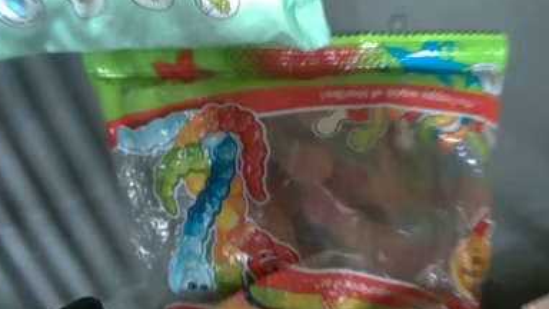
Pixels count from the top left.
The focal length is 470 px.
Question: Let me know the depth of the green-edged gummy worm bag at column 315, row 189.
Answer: Roughly 155 millimeters.

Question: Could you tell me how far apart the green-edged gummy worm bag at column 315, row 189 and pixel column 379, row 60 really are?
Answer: Roughly 49 millimeters.

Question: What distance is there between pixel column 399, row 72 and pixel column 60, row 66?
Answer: Roughly 114 millimeters.

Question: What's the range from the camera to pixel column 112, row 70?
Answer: Roughly 155 millimeters.

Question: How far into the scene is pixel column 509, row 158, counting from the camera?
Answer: Roughly 171 millimeters.

